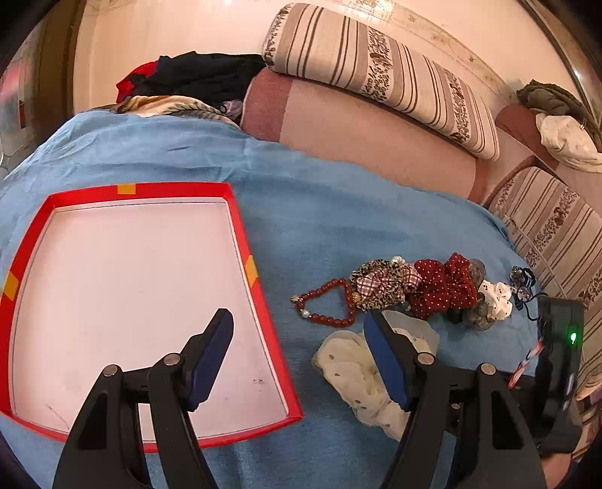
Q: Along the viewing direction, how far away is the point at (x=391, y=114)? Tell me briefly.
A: Maybe 475 mm.
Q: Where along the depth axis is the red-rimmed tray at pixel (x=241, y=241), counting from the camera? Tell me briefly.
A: About 217 mm from the camera.
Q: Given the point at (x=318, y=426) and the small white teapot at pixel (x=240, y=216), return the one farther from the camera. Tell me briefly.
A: No small white teapot in view, so I can't say.
